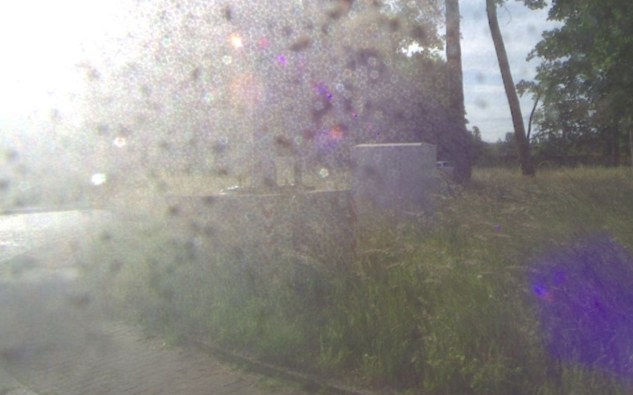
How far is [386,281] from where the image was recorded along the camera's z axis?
5680 mm

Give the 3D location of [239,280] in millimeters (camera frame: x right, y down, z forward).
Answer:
(-663, 712, 6529)

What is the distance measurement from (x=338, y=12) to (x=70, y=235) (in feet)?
30.1

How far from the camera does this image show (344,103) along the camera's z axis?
2349 cm

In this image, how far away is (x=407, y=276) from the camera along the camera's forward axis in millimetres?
5603

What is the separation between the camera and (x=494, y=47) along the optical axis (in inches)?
1250

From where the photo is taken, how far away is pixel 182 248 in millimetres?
7161

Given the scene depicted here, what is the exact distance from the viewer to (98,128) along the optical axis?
4615cm

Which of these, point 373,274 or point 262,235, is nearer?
point 373,274

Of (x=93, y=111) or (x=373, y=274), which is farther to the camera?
(x=93, y=111)

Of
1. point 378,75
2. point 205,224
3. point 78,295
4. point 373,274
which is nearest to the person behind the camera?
point 373,274

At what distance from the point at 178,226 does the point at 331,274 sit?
2.61 m

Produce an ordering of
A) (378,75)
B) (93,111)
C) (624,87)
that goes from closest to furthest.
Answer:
(378,75) < (624,87) < (93,111)

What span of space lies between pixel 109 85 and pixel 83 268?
37.9 meters

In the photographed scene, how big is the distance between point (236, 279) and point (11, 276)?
5.21 m

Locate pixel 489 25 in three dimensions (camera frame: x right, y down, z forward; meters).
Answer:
(8.09, -7.76, 31.98)

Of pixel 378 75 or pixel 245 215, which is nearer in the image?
pixel 245 215

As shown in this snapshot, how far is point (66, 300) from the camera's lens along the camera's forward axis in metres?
8.40

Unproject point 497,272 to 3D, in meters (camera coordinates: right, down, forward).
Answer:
(1.22, 0.49, 4.68)

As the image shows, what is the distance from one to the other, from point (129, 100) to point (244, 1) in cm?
4191

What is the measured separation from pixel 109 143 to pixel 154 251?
135ft

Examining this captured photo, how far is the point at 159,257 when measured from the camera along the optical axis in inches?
291

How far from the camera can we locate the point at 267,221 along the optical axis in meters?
6.71
